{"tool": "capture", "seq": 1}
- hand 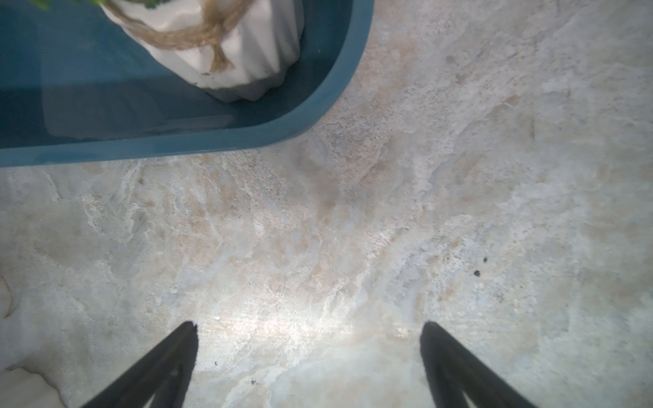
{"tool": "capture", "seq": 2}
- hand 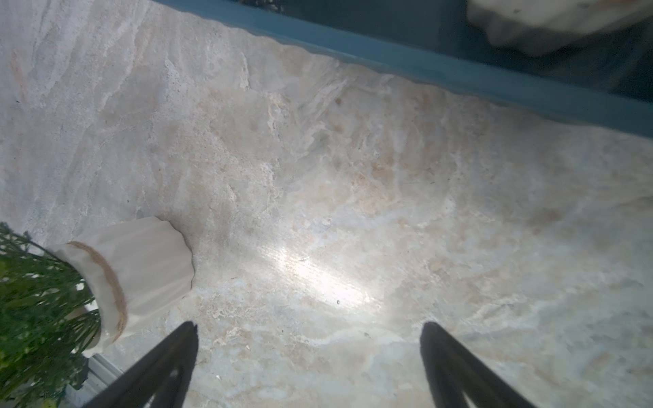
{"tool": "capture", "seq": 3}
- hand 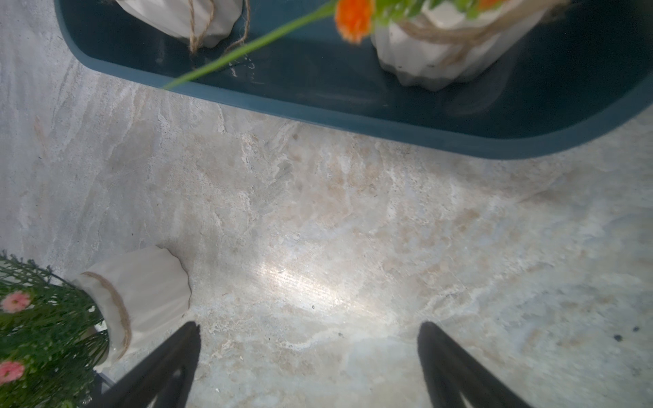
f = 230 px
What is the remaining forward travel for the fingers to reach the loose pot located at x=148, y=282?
10.6 cm
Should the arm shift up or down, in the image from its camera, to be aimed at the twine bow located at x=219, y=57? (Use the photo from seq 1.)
up
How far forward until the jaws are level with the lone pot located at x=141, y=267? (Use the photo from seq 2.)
8.0 cm
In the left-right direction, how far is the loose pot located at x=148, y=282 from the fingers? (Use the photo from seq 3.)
left 16.4 cm
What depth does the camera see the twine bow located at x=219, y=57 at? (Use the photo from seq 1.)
10.3 cm
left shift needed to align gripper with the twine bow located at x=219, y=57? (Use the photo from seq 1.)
yes
